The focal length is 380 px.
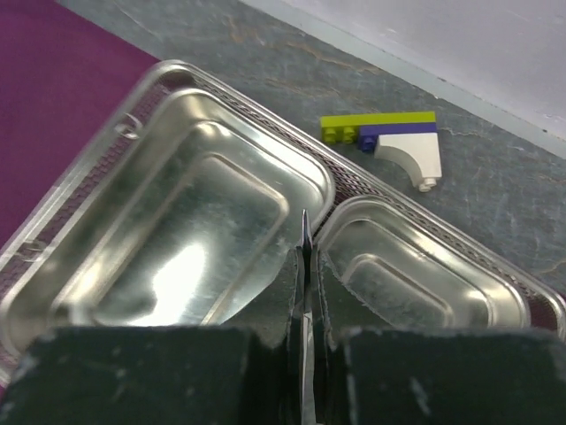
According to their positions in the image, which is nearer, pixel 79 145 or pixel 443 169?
pixel 443 169

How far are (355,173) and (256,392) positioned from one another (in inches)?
9.39

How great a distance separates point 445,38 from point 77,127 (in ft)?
1.12

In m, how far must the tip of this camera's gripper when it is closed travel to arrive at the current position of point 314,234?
0.13

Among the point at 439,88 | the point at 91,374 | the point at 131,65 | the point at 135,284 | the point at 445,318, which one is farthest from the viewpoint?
the point at 131,65

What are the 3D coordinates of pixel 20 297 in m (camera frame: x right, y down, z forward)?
(-0.190, 0.061, 0.291)

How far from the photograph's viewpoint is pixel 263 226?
328 millimetres

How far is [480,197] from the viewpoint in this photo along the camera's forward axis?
32.4 cm

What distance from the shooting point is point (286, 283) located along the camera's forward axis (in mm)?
106

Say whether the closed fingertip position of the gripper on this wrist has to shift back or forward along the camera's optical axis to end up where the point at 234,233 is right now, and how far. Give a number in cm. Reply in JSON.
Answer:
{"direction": "forward", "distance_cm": 17.9}

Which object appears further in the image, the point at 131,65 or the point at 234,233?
the point at 131,65

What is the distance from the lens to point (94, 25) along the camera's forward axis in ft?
1.29

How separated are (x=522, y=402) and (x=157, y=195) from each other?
33.8 centimetres

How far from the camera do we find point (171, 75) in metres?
0.30

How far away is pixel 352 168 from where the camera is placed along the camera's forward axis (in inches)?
10.61

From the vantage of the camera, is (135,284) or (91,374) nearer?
(91,374)

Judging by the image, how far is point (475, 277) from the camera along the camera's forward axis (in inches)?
11.10

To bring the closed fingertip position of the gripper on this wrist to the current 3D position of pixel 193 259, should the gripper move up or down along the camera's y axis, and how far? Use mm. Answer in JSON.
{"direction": "down", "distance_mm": 22}

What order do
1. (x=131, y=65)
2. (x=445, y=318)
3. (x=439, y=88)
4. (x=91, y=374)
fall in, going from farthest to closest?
(x=131, y=65)
(x=439, y=88)
(x=445, y=318)
(x=91, y=374)

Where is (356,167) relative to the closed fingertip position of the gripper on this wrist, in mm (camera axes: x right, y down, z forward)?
(43, -49, 120)

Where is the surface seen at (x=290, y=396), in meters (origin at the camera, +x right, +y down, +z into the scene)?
(0.001, 0.028, 0.059)

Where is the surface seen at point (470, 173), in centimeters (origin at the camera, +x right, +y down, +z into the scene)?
(16.8, -3.5, 33.0)

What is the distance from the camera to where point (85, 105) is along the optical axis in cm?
37.6

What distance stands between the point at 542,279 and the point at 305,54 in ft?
0.97

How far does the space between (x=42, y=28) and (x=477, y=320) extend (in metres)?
0.49

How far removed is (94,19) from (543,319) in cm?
47.7

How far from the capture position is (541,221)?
0.32 m
